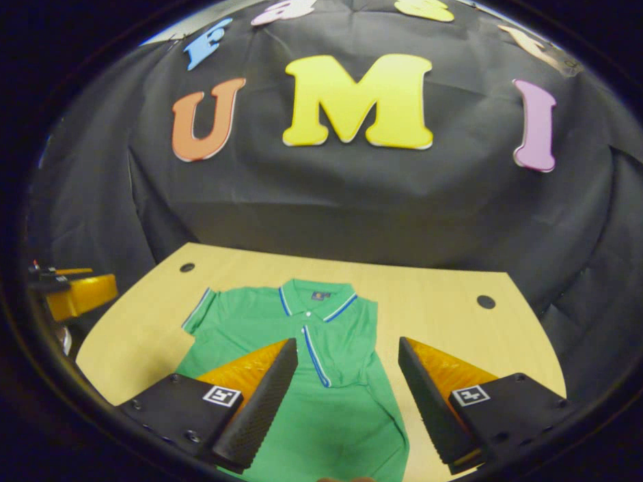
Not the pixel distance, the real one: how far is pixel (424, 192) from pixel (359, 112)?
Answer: 26.6 cm.
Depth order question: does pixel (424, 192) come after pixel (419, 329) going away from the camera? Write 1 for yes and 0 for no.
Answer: 1
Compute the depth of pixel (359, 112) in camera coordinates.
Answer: 42.1 cm.
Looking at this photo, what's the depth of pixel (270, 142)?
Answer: 50.1 cm.
